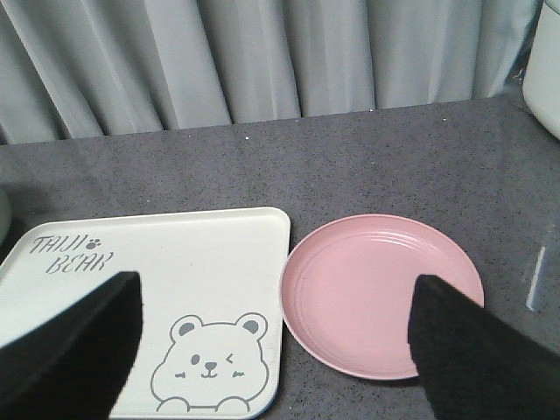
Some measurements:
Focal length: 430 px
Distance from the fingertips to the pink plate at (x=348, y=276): 36.5 cm.
